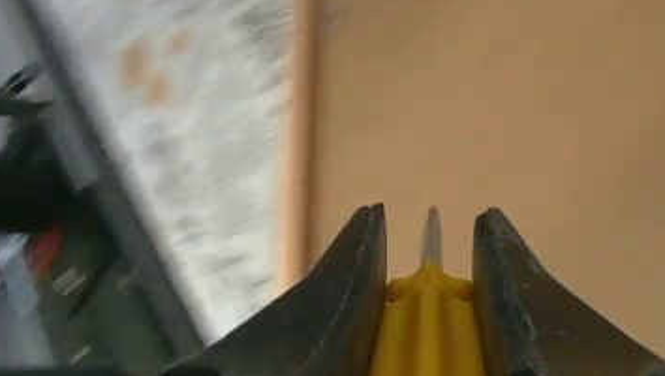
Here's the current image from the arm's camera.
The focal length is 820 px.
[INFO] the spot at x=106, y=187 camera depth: 0.624 m.
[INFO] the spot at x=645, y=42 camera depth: 0.324 m.
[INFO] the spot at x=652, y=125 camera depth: 0.319 m.
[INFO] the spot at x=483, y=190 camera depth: 0.377 m.
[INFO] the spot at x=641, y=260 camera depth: 0.319 m.
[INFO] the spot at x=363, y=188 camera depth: 0.432 m.
